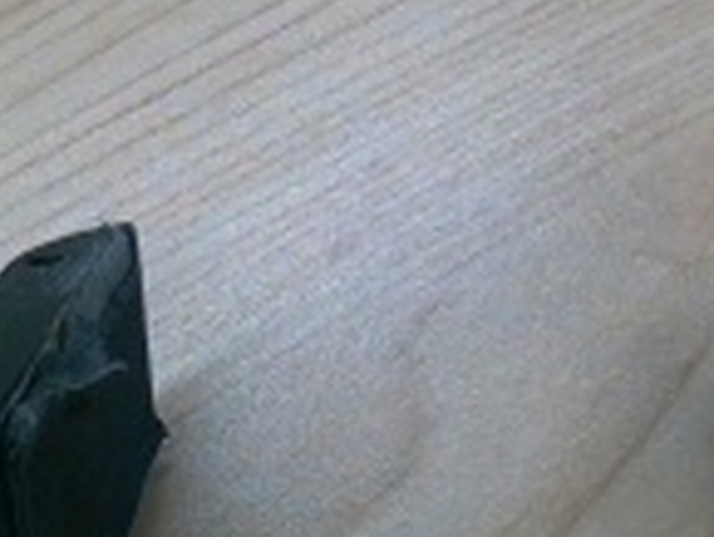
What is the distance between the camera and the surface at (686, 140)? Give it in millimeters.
121 mm, roughly.
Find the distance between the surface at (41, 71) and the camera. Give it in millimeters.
Roughly 127 mm.
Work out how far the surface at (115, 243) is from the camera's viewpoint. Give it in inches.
Estimated at 4 in.
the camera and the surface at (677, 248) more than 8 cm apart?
Yes
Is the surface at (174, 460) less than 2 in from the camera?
No
